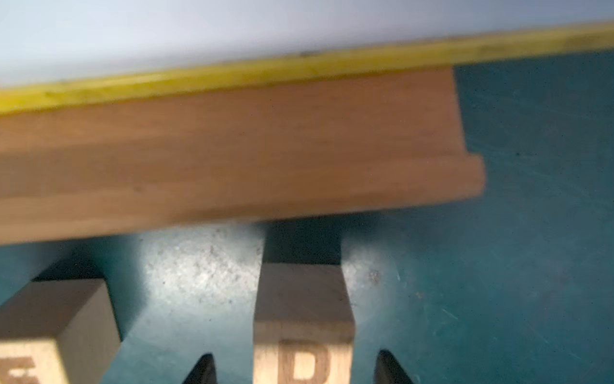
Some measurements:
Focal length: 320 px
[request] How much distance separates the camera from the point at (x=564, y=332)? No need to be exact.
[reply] About 137 mm.
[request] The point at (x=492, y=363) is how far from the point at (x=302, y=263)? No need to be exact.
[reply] About 91 mm.
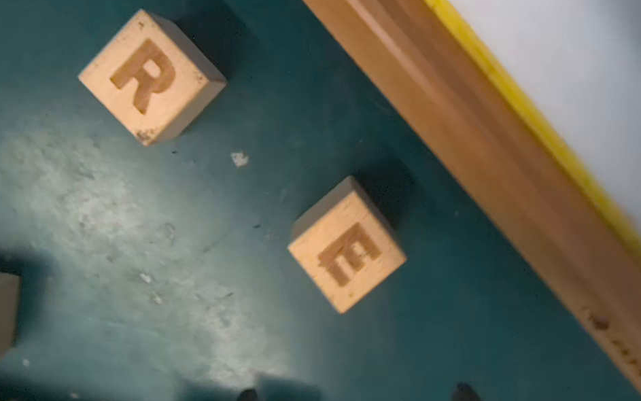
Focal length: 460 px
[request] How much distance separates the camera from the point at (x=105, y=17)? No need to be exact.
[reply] About 174 mm.
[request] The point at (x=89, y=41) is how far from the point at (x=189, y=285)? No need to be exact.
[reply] About 97 mm.
